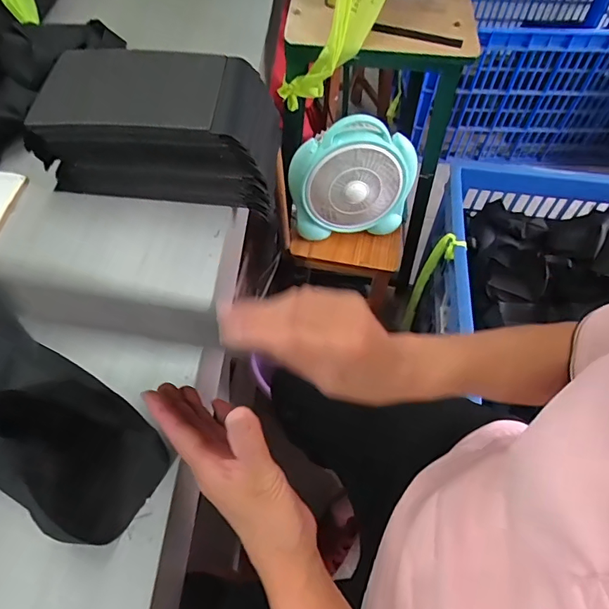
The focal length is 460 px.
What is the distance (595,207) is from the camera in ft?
3.35

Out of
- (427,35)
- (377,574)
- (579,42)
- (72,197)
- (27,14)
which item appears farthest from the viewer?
(579,42)

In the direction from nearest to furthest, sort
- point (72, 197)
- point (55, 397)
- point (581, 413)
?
point (581, 413), point (55, 397), point (72, 197)

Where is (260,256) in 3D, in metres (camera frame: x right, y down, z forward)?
(-0.112, -0.123, 1.177)

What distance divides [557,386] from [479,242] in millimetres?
574

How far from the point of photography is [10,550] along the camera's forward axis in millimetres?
413

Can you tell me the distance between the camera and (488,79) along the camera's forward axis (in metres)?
1.39

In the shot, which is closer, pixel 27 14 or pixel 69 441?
pixel 69 441

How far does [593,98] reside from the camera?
1.44m

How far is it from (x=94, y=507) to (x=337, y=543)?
745mm

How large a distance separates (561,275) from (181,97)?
2.477 ft

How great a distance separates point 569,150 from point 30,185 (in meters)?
1.65

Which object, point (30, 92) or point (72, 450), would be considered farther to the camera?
point (30, 92)

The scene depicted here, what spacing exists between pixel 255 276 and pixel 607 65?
1.21m

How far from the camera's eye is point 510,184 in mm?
1007

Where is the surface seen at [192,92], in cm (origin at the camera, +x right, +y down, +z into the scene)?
(-15.4, -29.0, 63.0)

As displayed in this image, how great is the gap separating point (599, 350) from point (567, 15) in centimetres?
205.7

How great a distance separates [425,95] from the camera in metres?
1.43

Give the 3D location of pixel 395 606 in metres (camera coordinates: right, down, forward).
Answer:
(0.078, 0.259, 0.394)

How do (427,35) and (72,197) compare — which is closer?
(72,197)

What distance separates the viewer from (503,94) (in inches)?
56.16

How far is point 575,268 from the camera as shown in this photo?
90.6 centimetres

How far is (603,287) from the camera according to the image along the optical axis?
84.7 centimetres
